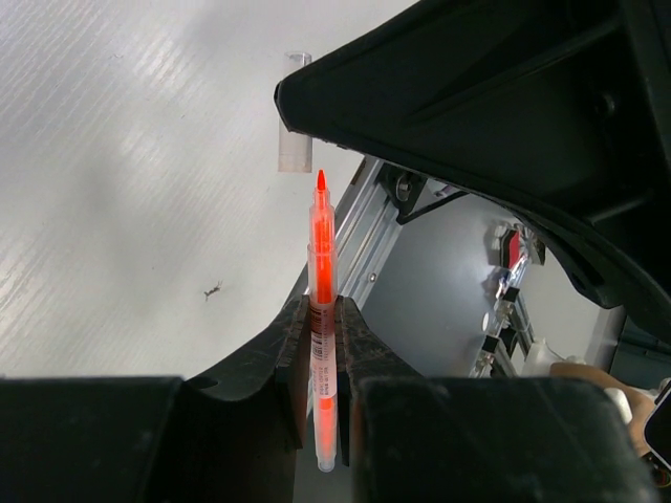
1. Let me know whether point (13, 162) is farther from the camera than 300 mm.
no
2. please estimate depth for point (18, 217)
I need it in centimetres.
19.3 cm
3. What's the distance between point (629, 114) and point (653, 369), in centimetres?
249.2 cm
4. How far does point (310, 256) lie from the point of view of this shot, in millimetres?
132 mm
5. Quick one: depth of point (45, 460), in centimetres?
3.0 cm
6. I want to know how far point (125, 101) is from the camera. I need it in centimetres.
21.8 cm
